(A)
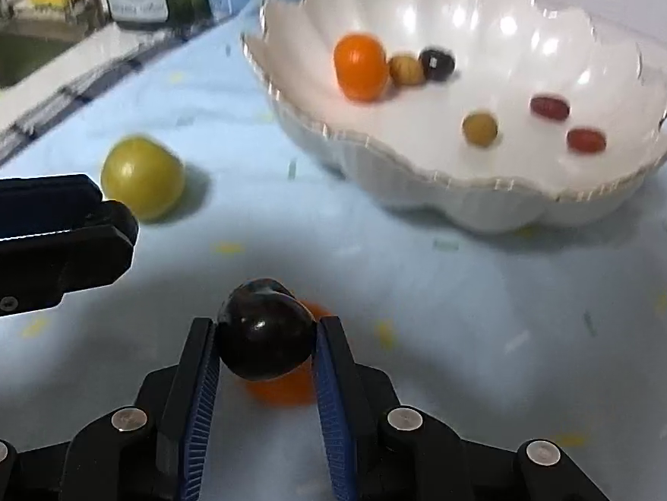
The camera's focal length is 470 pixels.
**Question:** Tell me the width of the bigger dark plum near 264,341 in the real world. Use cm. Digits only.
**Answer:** 2.6

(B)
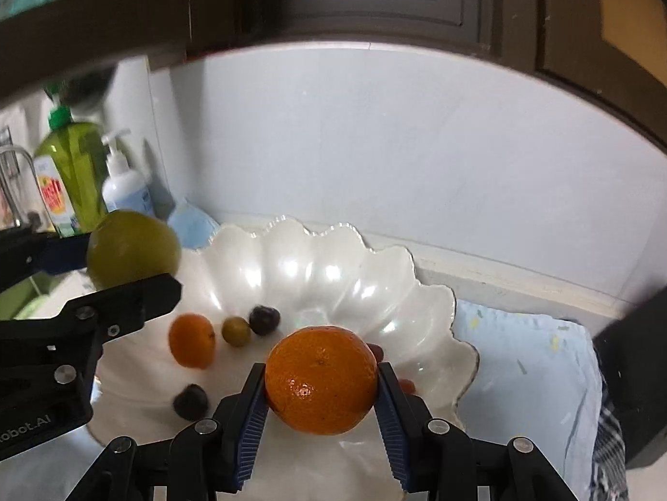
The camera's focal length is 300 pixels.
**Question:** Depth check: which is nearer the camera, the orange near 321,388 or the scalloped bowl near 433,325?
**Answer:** orange

